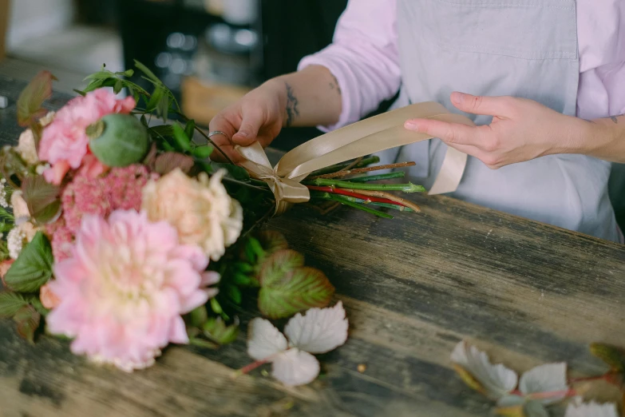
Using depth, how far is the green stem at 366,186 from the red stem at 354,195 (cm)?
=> I get 1.6 cm.
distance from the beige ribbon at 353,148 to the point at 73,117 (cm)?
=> Looks like 28.2 cm.
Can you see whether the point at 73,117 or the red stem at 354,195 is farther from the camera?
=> The more distant is the red stem at 354,195.
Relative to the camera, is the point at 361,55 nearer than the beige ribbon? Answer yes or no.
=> no
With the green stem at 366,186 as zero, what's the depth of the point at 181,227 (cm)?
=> Around -18.2 cm, I think.
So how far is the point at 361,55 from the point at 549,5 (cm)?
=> roughly 25.8 cm
